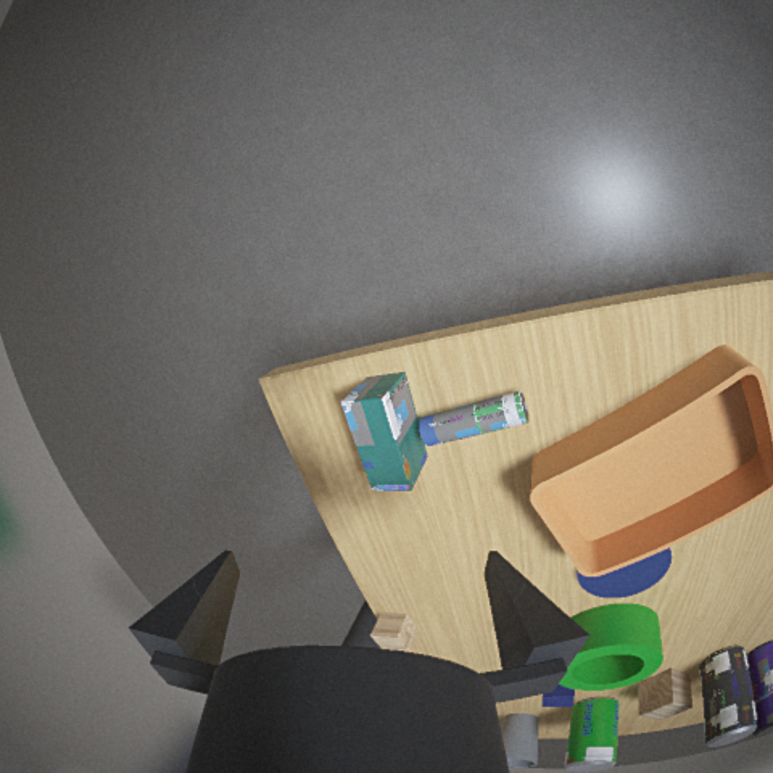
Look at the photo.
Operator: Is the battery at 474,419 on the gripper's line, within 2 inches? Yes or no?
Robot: No.
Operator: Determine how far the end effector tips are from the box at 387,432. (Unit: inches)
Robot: 4.0 inches.
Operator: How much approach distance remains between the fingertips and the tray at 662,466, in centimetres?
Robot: 7.1 centimetres.
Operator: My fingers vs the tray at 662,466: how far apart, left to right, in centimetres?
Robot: Right: 20.4 centimetres.
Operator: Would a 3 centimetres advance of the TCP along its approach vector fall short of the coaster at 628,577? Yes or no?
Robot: Yes.
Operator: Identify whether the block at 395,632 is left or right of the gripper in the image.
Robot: Right.
